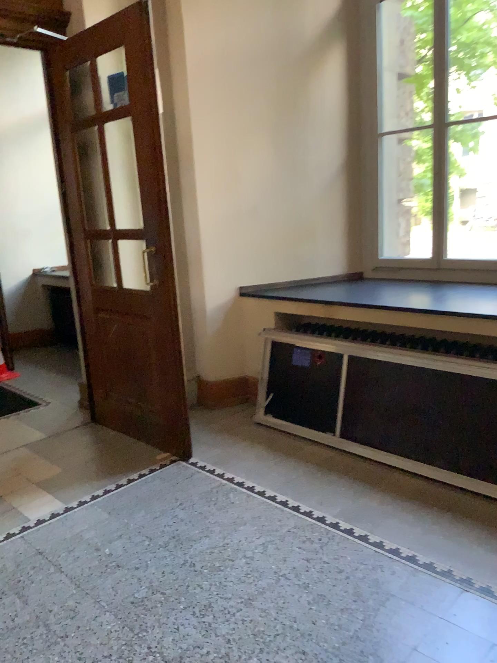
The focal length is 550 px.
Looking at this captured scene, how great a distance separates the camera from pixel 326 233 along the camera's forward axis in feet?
14.6

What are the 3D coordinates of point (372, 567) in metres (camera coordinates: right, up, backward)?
(0.53, -1.02, -2.33)

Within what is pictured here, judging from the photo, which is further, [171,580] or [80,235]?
[80,235]

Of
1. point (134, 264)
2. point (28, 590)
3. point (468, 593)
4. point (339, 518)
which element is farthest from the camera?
point (134, 264)

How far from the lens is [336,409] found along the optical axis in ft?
11.7

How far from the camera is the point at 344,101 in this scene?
169 inches

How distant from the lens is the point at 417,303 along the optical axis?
3.56 metres

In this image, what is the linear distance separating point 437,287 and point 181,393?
206 cm

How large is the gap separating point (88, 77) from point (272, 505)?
2765mm

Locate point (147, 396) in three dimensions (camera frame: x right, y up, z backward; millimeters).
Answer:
(-664, -479, -3674)

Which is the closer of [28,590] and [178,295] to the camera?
[28,590]

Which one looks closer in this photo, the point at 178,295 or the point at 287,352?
the point at 287,352

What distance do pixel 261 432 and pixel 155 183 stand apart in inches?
69.2

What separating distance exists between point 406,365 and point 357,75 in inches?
94.9

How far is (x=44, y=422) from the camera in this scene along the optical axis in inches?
164

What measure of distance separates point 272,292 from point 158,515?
6.31 ft

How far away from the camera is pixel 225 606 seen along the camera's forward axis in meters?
2.15

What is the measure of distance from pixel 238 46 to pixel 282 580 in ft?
11.3

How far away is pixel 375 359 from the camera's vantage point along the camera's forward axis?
3365 mm

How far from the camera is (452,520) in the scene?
8.63 ft

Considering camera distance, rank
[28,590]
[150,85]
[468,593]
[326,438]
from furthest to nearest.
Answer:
[326,438], [150,85], [28,590], [468,593]

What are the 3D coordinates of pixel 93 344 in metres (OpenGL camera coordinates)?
(-1.13, -0.15, -4.06)

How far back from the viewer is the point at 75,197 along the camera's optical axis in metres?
3.92
